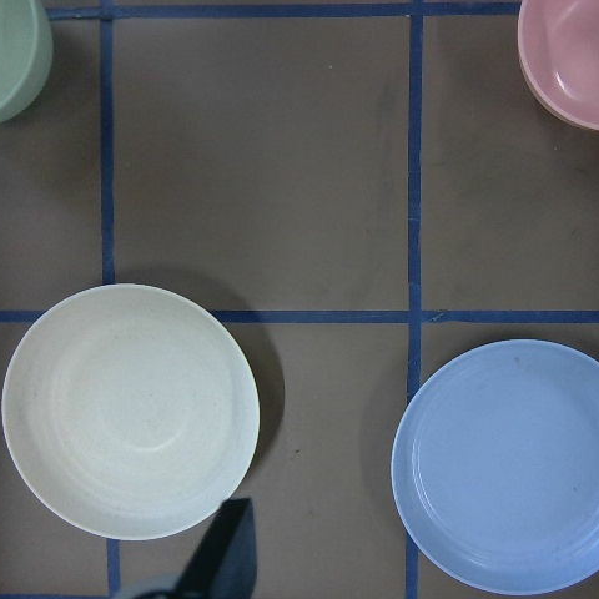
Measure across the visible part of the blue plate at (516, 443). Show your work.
True size ≈ 20.2 cm
Edges: (449, 573), (588, 357)
Size in the image = √((588 - 449)² + (573 - 357)²) = 257 px
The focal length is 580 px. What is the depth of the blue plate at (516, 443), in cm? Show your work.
Distance = focal length × true size / size in the image = 580 × 20.2 / 257 = 45.6 cm
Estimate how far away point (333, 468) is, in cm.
47.5
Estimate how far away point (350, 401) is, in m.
0.472
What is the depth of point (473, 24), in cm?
45.2
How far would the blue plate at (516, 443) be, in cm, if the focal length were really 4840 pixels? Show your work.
Distance = focal length × true size / size in the image = 4840 × 20.2 / 257 = 380.4 cm
